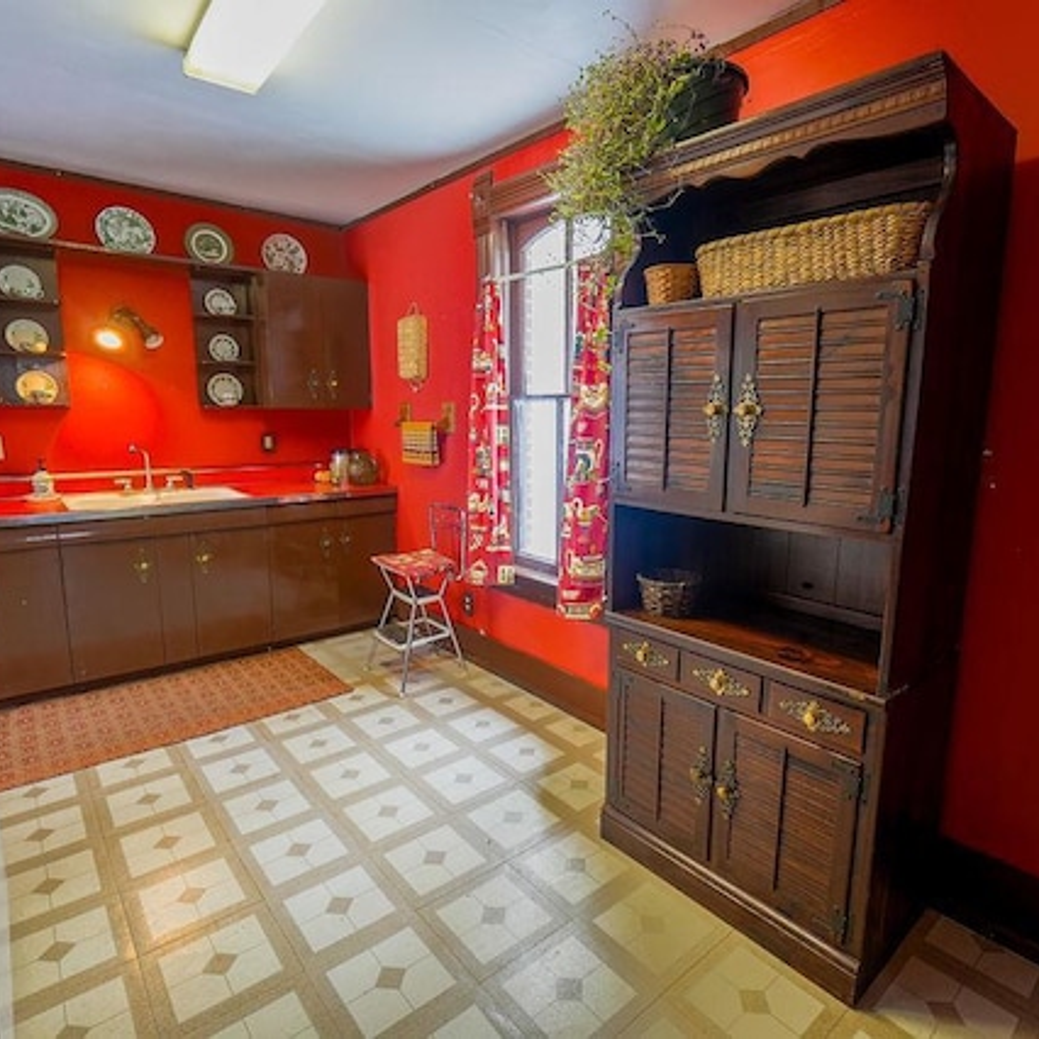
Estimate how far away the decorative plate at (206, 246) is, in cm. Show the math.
Edges: (184, 244), (233, 244)
Physical size ≈ 29.7 cm
Size in pixels = 233 − 184 = 49 px
Focal length ≈ 660 px
Depth = focal length × physical size / size in pixels = 660 × 29.7 / 49 = 400.0 cm
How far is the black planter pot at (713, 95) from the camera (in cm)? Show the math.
Edges: (709, 60), (708, 132)
Physical size ≈ 20.1 cm
Size in pixels = √((709 − 708)² + (132 − 60)²) = 72 px
Depth = focal length × physical size / size in pixels = 660 × 20.1 / 72 = 184.3 cm
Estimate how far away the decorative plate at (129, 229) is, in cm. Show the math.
Edges: (93, 229), (154, 229)
Physical size ≈ 34.1 cm
Size in pixels = 154 − 93 = 61 px
Depth = focal length × physical size / size in pixels = 660 × 34.1 / 61 = 369.0 cm
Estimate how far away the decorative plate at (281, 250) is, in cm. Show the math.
Edges: (260, 253), (307, 253)
Physical size ≈ 30.4 cm
Size in pixels = 307 − 260 = 47 px
Depth = focal length × physical size / size in pixels = 660 × 30.4 / 47 = 426.9 cm
